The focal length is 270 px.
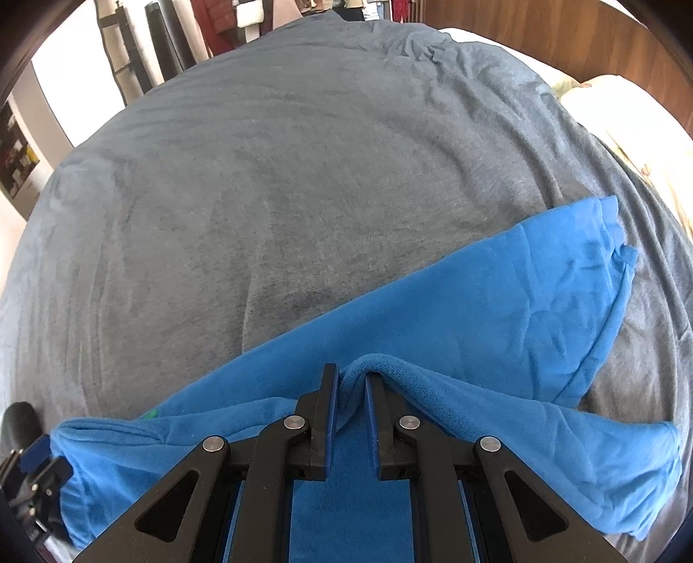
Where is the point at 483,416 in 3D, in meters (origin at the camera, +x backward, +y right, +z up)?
(-0.104, 0.062, -0.055)

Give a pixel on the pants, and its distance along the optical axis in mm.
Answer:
(497,303), 160 mm

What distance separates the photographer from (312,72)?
380mm

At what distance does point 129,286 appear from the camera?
0.192 metres

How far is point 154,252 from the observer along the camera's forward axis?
207 millimetres

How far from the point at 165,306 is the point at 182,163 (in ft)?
0.713

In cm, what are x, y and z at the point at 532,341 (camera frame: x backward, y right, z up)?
(-14.8, 12.2, -2.9)

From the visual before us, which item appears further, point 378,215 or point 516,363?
point 378,215

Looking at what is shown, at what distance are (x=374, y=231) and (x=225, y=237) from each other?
12.5 cm

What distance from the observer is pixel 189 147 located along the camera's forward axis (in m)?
0.288

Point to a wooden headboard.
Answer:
(563, 39)

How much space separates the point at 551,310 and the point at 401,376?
0.137 meters

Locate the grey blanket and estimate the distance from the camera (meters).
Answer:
(282, 195), 0.224 meters

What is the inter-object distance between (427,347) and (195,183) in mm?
285

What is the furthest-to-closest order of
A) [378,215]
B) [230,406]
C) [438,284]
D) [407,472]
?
[378,215] > [438,284] > [230,406] > [407,472]

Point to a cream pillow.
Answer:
(627, 116)

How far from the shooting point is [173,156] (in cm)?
28.3

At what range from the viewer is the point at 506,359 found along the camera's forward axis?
5.71 inches

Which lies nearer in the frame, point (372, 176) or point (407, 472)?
point (407, 472)

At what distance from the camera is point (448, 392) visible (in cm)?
10.6

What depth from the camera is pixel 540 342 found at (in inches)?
5.76
